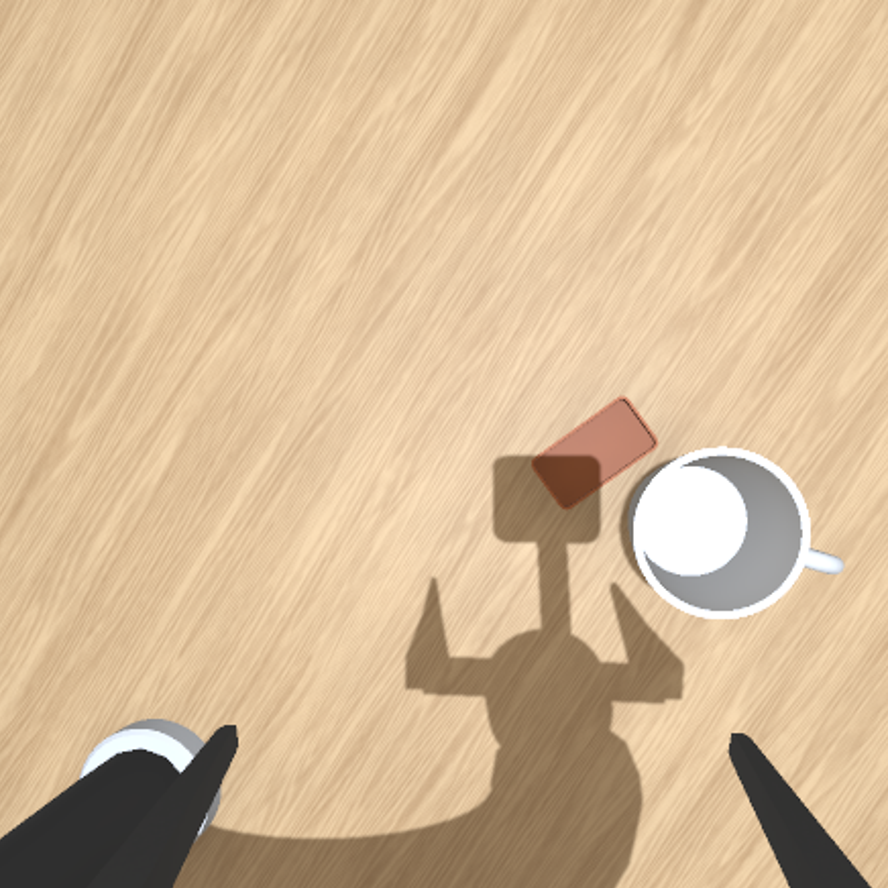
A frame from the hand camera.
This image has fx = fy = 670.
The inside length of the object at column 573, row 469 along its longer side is 2.7 in.
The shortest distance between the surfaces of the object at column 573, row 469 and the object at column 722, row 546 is 0.4 in.
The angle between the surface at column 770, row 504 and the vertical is 5°.
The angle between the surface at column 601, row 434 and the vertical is 90°.
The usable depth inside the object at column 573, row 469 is 0.3 in.
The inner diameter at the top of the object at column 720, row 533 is 3.1 in.
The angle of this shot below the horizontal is 81°.
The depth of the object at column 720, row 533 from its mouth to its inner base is 2.8 in.
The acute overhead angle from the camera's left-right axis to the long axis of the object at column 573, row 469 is 36°.
